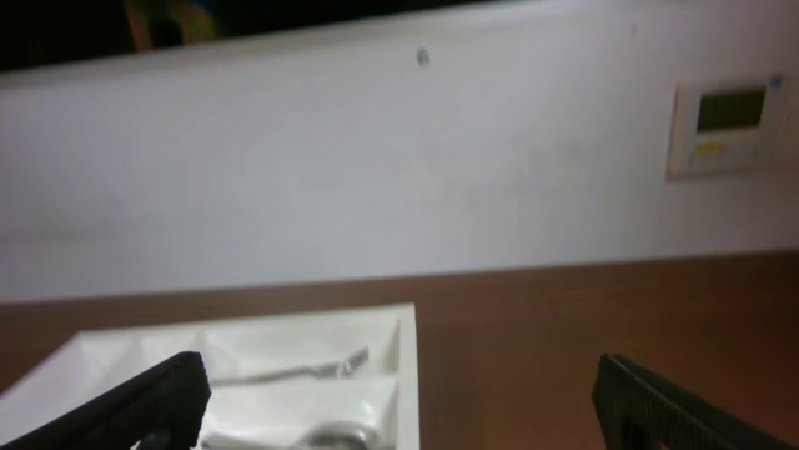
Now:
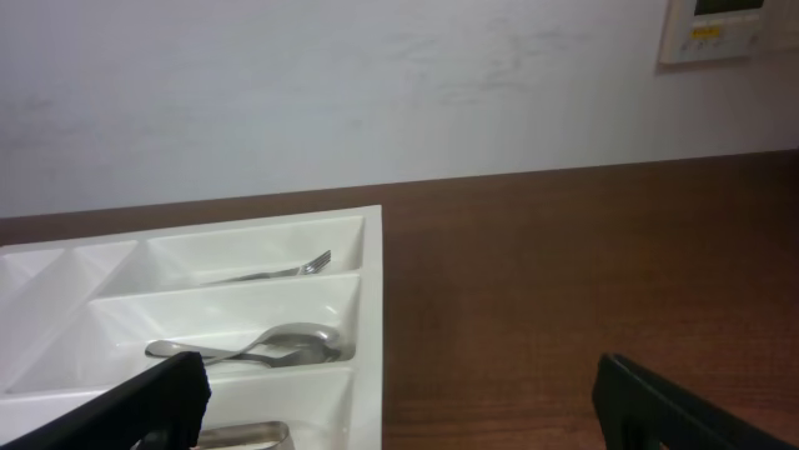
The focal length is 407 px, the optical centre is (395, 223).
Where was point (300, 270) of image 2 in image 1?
[340, 368]
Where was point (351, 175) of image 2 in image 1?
[383, 265]
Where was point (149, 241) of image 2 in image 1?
[205, 333]
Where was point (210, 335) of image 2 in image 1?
[259, 430]
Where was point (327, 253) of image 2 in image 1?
[364, 349]
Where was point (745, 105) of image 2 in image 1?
[756, 208]
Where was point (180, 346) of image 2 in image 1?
[232, 440]
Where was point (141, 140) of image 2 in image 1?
[198, 231]
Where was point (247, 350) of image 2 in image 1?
[294, 446]
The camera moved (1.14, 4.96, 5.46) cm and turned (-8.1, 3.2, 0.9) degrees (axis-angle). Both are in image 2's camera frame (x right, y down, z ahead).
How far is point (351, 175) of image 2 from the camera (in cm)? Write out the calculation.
In image 1: (383, 265)
Lens distortion: small
With the camera's turn undone = (383, 265) rotated by (8.1, -3.2, -0.9) degrees = (360, 208)
Disparity in y = 208 - 175 = 33 px
Pixels from centre = 208 - 223 = -15 px
Depth = (focal length · move down - pixels from centre · move ahead) / disparity = (407 · 4.96 - (-15) · 5.46) / 33 = (2018.72 - (-81.9)) / 33 = 2100.62 / 33 = 63.7 cm
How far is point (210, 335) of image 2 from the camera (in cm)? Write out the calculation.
In image 1: (259, 430)
Lens distortion: small
With the camera's turn undone = (259, 430) rotated by (8.1, -3.2, -0.9) degrees = (245, 367)
Disparity in x = 245 - 210 = 35 px
Pixels from centre = 245 - 395 = -150 px
Depth = (focal length · move right - pixels from centre · move ahead) / disparity = (407 · 1.14 - (-150) · 5.46) / 35 = (463.98 - (-819)) / 35 = 1282.98 / 35 = 36.7 cm
